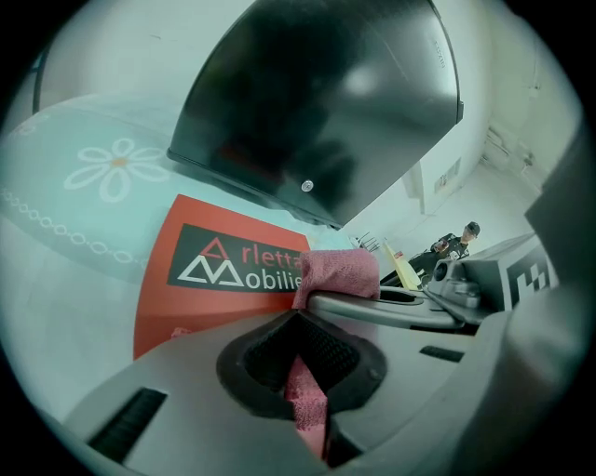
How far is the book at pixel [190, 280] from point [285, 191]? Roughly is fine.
Around 19 cm.

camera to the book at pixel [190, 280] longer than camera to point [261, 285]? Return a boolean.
False

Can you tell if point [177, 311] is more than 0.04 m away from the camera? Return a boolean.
True

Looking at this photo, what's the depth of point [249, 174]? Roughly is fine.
Around 19 cm.

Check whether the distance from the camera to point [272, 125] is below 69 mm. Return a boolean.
False

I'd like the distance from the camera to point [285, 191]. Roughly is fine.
Around 23 cm.

